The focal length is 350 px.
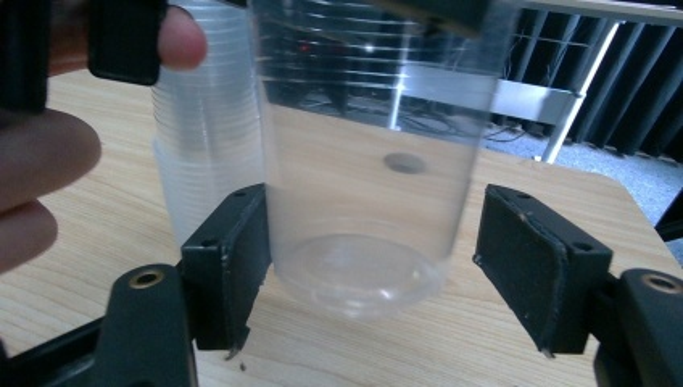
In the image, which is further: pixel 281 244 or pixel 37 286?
pixel 37 286

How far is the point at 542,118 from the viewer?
1.555 metres

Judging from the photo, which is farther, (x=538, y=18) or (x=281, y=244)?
(x=538, y=18)

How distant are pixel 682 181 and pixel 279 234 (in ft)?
7.718

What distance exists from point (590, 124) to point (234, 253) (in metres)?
2.346

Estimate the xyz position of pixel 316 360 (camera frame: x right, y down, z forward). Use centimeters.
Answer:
(-1.4, 9.7, 20.2)

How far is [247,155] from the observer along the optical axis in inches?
7.98

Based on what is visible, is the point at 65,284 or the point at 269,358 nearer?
the point at 269,358

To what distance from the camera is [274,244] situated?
97 millimetres

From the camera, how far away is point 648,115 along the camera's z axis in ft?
5.806

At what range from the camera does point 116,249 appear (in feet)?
0.850

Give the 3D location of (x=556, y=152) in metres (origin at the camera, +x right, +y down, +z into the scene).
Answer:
(0.948, -0.177, 1.532)

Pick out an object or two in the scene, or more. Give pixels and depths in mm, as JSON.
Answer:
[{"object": "cup", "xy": [363, 162], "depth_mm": 92}]

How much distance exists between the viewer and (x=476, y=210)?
13.40 inches

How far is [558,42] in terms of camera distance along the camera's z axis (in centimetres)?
169.6

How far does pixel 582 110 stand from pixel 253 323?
2236 millimetres

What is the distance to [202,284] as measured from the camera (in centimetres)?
7.0

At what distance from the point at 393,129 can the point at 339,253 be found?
36 millimetres
